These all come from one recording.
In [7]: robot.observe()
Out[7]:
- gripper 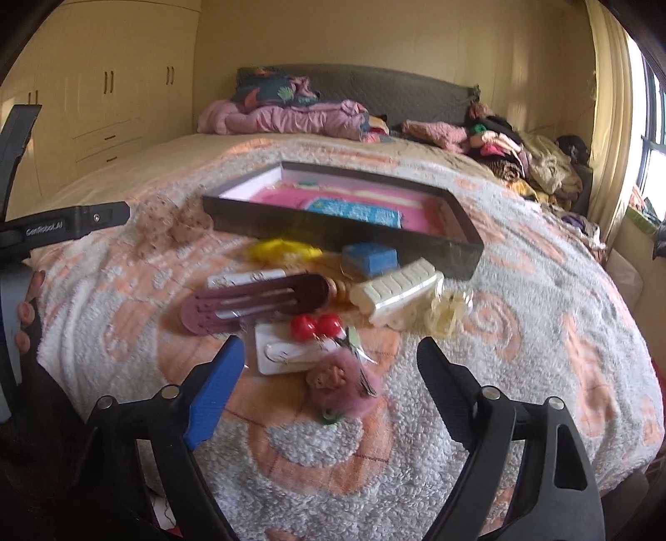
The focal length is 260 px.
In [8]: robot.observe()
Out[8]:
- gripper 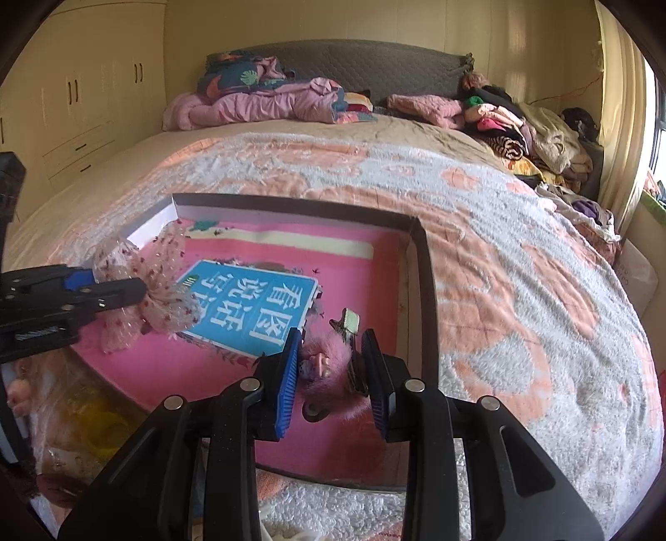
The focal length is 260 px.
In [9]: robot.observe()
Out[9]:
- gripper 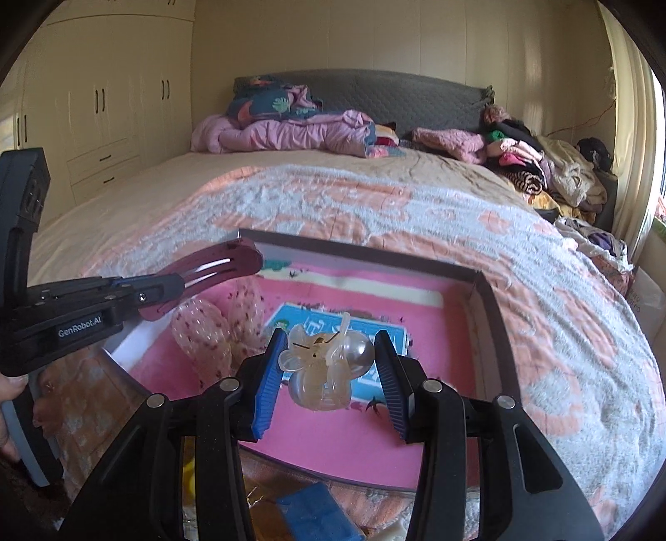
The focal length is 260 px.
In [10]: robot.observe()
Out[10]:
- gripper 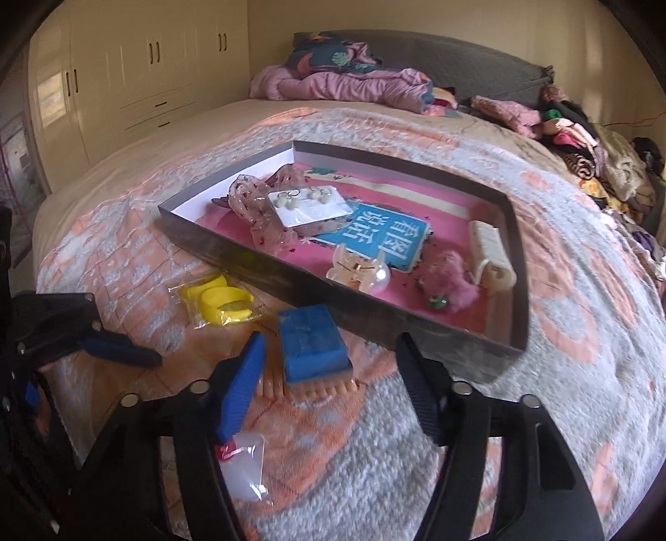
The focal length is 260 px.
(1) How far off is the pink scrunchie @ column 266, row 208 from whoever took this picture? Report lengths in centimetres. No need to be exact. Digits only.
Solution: 20
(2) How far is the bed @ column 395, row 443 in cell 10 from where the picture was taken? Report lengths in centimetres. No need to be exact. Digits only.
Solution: 11
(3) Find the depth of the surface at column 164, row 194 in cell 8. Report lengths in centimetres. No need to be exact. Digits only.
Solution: 37
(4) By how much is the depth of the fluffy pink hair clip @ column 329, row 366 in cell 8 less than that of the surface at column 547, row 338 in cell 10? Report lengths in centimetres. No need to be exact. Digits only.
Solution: 4
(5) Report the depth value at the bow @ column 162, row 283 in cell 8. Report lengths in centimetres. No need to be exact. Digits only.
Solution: 17
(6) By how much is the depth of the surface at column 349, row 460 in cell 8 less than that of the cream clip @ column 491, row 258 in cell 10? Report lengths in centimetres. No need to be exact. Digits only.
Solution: 4
